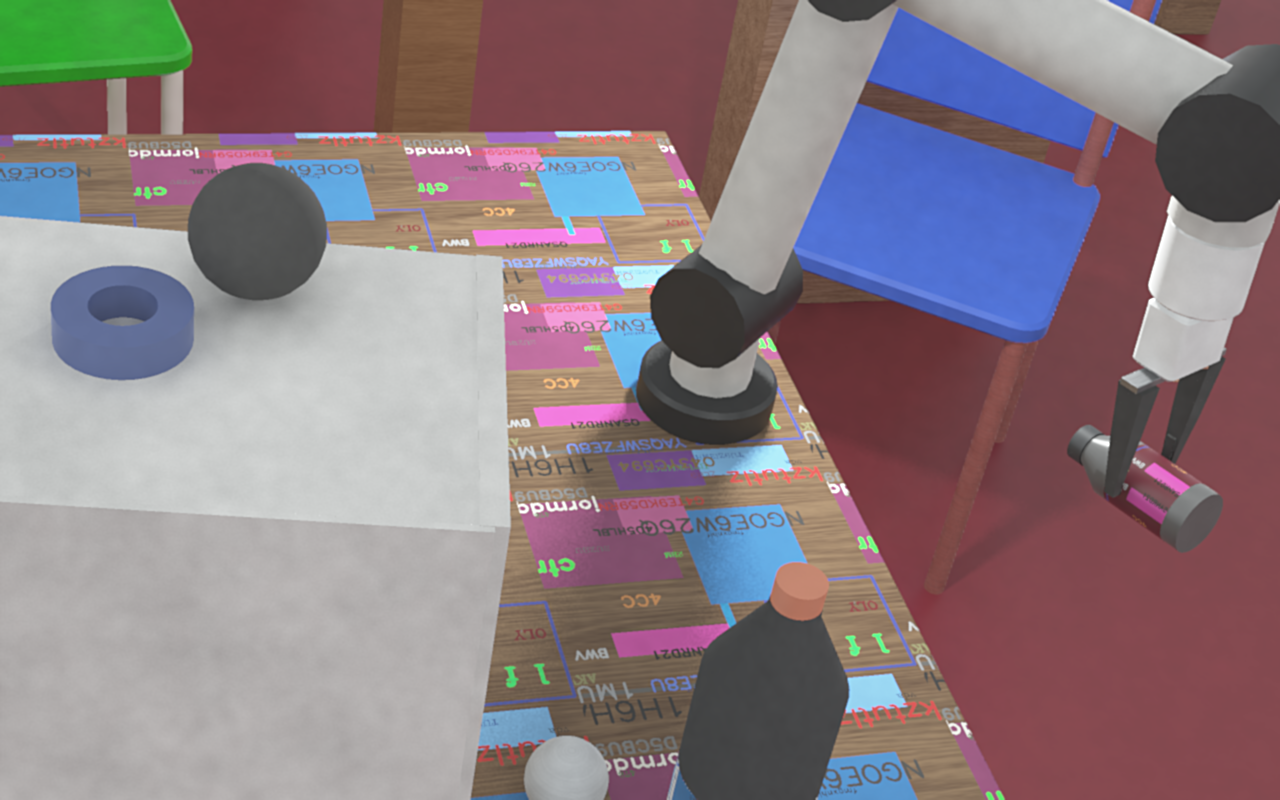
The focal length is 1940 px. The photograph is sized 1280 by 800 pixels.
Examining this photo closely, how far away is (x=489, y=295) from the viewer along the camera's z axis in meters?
0.98

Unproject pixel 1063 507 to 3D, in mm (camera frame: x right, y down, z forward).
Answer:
(622, 158, 2844)

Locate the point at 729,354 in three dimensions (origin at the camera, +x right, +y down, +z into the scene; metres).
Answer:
(0.073, -0.037, 1.586)

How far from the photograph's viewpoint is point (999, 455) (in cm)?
291.9

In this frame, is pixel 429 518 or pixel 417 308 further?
pixel 417 308

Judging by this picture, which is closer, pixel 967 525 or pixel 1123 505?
pixel 1123 505

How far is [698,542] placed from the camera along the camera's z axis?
155.2 cm

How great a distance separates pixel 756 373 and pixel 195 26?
2.20 meters

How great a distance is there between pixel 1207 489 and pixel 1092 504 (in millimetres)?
1440

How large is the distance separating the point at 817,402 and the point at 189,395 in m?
2.12

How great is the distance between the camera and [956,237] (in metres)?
2.51

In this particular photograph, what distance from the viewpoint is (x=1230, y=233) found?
1.32 meters

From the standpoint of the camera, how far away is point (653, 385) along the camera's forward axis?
5.407ft

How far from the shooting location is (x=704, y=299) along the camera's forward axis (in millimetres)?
1574

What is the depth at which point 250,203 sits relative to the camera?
0.91 m

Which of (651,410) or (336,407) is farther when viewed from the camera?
(651,410)

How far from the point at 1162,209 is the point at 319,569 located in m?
2.98
